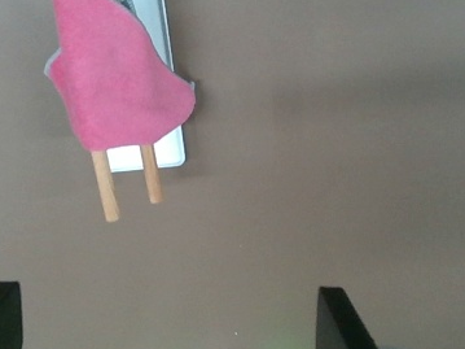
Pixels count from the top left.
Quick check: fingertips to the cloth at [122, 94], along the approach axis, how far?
I'd say 0.302 m.

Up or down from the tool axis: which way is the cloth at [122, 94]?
Move up.

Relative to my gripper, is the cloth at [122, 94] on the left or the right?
From what I can see, left.

